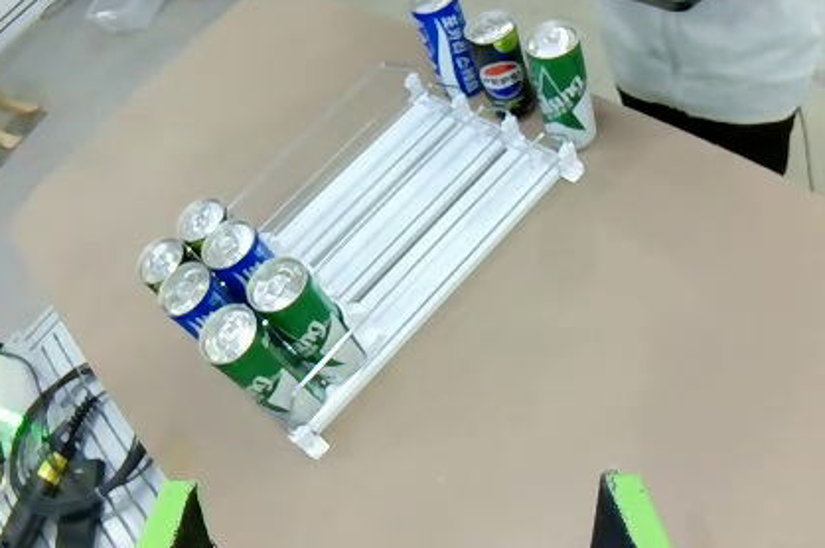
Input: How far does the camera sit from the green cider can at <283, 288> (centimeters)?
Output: approximately 54.3 centimeters
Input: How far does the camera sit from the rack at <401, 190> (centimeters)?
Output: approximately 75.1 centimeters
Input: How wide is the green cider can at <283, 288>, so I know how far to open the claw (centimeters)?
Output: approximately 4.7 centimeters
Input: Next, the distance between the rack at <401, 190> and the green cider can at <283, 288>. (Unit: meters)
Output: approximately 0.244 meters
